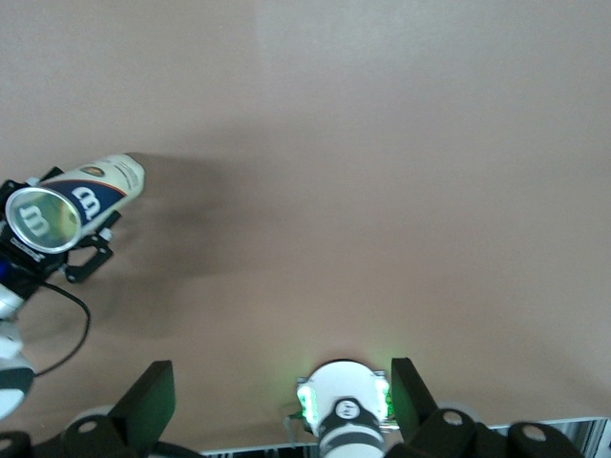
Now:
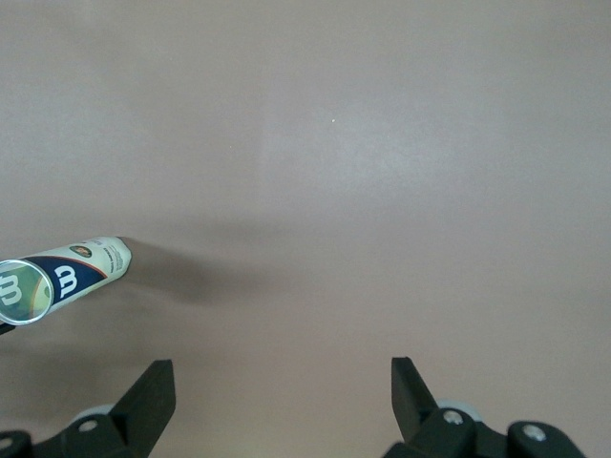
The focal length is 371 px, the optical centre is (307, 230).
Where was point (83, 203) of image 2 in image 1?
[78, 123]
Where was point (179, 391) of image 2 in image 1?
[223, 292]
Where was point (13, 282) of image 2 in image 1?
[36, 213]
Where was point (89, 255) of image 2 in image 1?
[102, 174]
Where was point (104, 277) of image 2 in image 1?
[123, 194]
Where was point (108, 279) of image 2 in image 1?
[128, 196]
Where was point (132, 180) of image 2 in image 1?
[122, 87]
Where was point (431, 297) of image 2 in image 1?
[460, 162]
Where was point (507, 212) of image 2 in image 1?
[541, 53]
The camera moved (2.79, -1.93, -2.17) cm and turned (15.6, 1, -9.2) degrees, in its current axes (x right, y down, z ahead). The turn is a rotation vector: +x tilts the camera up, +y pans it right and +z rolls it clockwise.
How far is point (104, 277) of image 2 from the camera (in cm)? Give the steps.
Match in image 1: (123, 194)
Lens distortion: small
Corrected for the turn = (123, 194) rotated by (-15.6, -1, 9.2) degrees = (115, 265)
Disparity in y = 265 - 277 = -12 px
Pixels from centre = 265 - 230 = 35 px
Depth = (focal length * move down - pixels from centre * move ahead) / disparity = (371 * (-1.93) - 35 * (-2.17)) / (-12) = (-716.03 - (-75.95)) / (-12) = -640.08 / (-12) = 53.3 cm
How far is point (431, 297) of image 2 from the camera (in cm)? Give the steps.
Match in image 1: (460, 162)
Lens distortion: small
Corrected for the turn = (460, 162) rotated by (-15.6, -1, 9.2) degrees = (453, 288)
Disparity in x = 453 - 431 = 22 px
Pixels from centre = 453 - 307 = 146 px
Depth = (focal length * move right - pixels from centre * move ahead) / disparity = (371 * 2.79 - 146 * (-2.17)) / 22 = (1035.09 - (-316.82)) / 22 = 1351.91 / 22 = 61.5 cm
